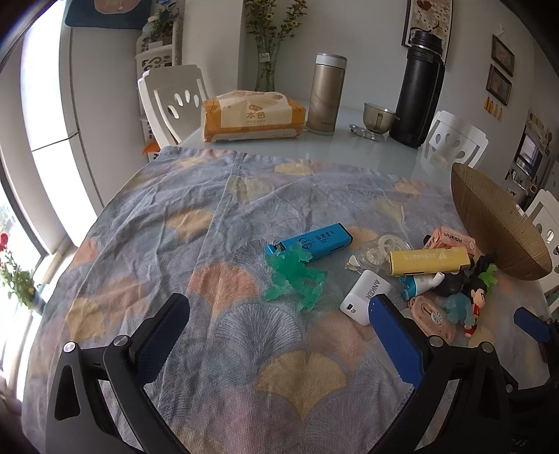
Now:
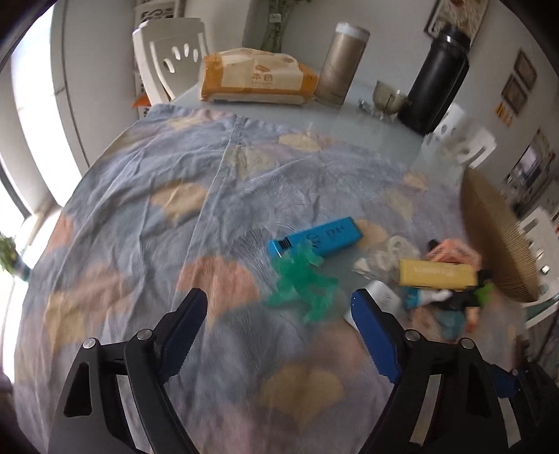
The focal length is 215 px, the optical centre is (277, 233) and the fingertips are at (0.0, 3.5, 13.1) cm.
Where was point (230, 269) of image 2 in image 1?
[233, 272]
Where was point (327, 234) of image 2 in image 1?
[318, 238]
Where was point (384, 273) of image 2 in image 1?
[376, 268]
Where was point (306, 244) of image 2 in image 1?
[297, 246]
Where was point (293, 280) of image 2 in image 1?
[286, 275]
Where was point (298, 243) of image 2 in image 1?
[290, 245]
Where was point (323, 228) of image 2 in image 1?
[314, 233]
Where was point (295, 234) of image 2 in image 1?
[288, 239]
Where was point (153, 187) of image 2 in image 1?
[167, 213]
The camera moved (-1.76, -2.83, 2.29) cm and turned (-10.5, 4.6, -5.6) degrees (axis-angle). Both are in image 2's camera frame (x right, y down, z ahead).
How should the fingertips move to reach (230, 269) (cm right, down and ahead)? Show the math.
In image 1: (233, 272)
Lens distortion: small
With the camera's turn undone = (233, 272) rotated by (10.5, -4.6, 5.6) degrees = (214, 227)
Disparity in y = 227 − 269 = -42 px
Pixels from centre = 227 − 233 = -6 px
Depth = (focal length × move down − pixels from centre × move ahead) ÷ disparity = (215 × (-2.83) − (-6) × 2.29) ÷ (-42) = (-608.45 − (-13.74)) ÷ (-42) = -594.71 ÷ (-42) = 14.2 cm
Right of the camera = (x − centre x) × depth ÷ focal length = (230 − 277) × 14.2 ÷ 215 = -3.1 cm
Down from the camera = (y − centre y) × depth ÷ focal length = (269 − 233) × 14.2 ÷ 215 = 2.4 cm
Offset = (right, down, depth) − fingertips = (-3.1, 2.4, 14.2) − (0.0, 3.5, 13.1) = (-3.1, -1.1, 1.1) cm
Would closing now pinch that exact spot? maybe
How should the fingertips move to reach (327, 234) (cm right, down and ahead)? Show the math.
In image 1: (318, 238)
Lens distortion: small
With the camera's turn undone = (318, 238) rotated by (10.5, -4.6, 5.6) degrees = (302, 202)
Disparity in y = 202 − 234 = -32 px
Pixels from centre = 202 − 233 = -31 px
Depth = (focal length × move down − pixels from centre × move ahead) ÷ disparity = (215 × (-2.83) − (-31) × 2.29) ÷ (-32) = (-608.45 − (-70.99)) ÷ (-32) = -537.46 ÷ (-32) = 16.8 cm
Right of the camera = (x − centre x) × depth ÷ focal length = (327 − 277) × 16.8 ÷ 215 = 3.9 cm
Down from the camera = (y − centre y) × depth ÷ focal length = (234 − 233) × 16.8 ÷ 215 = 0.1 cm
Offset = (right, down, depth) − fingertips = (3.9, 0.1, 16.8) − (0.0, 3.5, 13.1) = (3.9, -3.4, 3.7) cm
Would closing now pinch that exact spot? no
